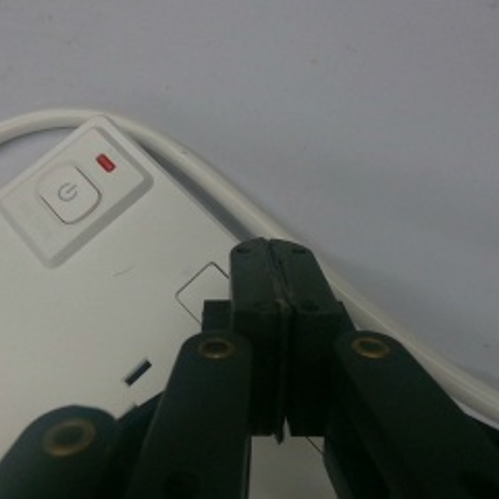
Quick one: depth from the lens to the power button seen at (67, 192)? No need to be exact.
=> Looks like 13 centimetres.
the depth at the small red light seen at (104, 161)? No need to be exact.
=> I'd estimate 13 centimetres.
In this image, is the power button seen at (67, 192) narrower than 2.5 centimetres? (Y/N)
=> Y.
